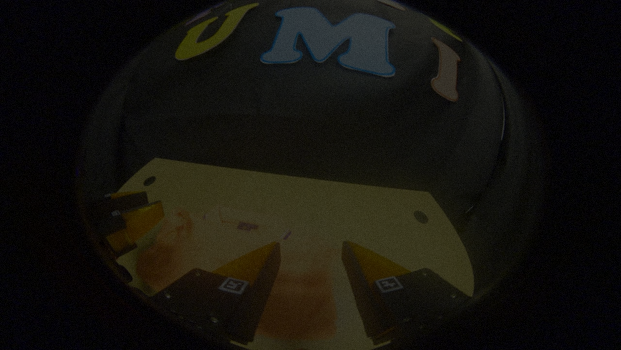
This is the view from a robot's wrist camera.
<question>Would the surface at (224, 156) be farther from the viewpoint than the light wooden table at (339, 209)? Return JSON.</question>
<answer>{"result": true}</answer>
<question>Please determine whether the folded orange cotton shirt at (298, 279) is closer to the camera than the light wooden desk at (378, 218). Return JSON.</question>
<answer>{"result": true}</answer>
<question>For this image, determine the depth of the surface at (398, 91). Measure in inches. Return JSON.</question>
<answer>{"result_in": 12.2}</answer>
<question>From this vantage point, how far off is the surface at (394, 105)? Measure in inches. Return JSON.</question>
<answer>{"result_in": 13.2}</answer>
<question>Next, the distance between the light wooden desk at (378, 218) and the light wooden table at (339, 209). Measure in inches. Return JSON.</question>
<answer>{"result_in": 4.2}</answer>
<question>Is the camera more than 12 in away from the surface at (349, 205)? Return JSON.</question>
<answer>{"result": true}</answer>
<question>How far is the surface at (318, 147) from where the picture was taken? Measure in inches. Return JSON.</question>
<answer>{"result_in": 16.7}</answer>
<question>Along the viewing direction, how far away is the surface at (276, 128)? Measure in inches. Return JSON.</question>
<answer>{"result_in": 15.5}</answer>
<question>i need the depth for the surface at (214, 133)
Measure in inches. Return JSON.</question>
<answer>{"result_in": 15.5}</answer>
